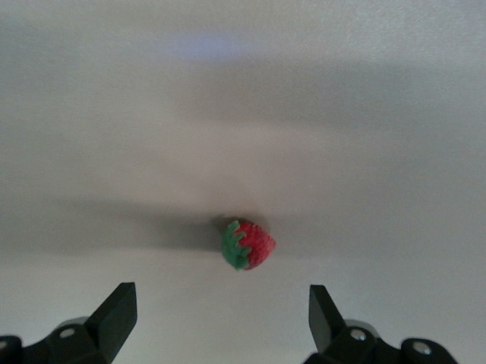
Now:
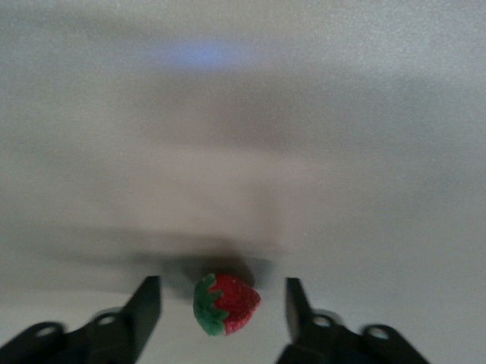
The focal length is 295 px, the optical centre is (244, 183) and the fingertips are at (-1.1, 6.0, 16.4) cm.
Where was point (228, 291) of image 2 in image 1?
[250, 233]
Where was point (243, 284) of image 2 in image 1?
[261, 229]
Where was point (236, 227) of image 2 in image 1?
[254, 185]
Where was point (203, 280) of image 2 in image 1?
[229, 226]
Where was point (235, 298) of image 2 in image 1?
[255, 239]
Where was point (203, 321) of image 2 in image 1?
[229, 257]
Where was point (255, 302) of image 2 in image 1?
[272, 244]
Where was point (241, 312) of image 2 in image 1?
[261, 249]
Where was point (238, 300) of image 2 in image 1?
[258, 241]
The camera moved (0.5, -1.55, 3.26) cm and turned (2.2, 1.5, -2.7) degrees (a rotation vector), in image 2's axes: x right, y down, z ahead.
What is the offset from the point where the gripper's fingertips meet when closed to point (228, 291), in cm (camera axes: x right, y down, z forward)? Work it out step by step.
In image 1: (250, 233)
Lens distortion: small
With the camera's turn undone = (250, 233) rotated by (-2.2, -1.5, 2.7) degrees = (240, 245)
Shift in y = 245 - 291 = -46 px
Pixels from centre = 245 - 183 = 62 px
Depth = (focal length · move down - pixels from centre · move ahead) / shift = (295 · (-1.55) - 62 · 3.26) / (-46) = (-457.25 - 202.12) / (-46) = -659.37 / (-46) = 14.3 cm
Right of the camera = (x - centre x) · depth / focal length = (228 - 244) · 14.3 / 295 = -0.8 cm
Down from the camera = (y - centre y) · depth / focal length = (291 - 183) · 14.3 / 295 = 5.2 cm
From the fingertips = (right, down, depth) - fingertips = (-0.8, 5.2, 14.3) - (-1.1, 6.0, 16.4) = (0.3, -0.8, -2.1) cm
Is that point where the fingertips would close? yes
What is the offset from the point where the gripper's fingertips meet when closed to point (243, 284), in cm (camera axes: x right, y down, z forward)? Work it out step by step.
In image 1: (261, 229)
Lens distortion: small
With the camera's turn undone = (261, 229) rotated by (-2.2, -1.5, 2.7) degrees = (251, 241)
Shift in y = 241 - 284 = -43 px
Pixels from centre = 241 - 183 = 58 px
Depth = (focal length · move down - pixels from centre · move ahead) / shift = (295 · (-1.55) - 58 · 3.26) / (-43) = (-457.25 - 189.08) / (-43) = -646.33 / (-43) = 15.0 cm
Right of the camera = (x - centre x) · depth / focal length = (243 - 244) · 15.0 / 295 = -0.1 cm
Down from the camera = (y - centre y) · depth / focal length = (284 - 183) · 15.0 / 295 = 5.1 cm
From the fingertips = (right, down, depth) - fingertips = (-0.1, 5.1, 15.0) - (-1.1, 6.0, 16.4) = (1.0, -0.9, -1.4) cm
Is that point where the fingertips would close? yes
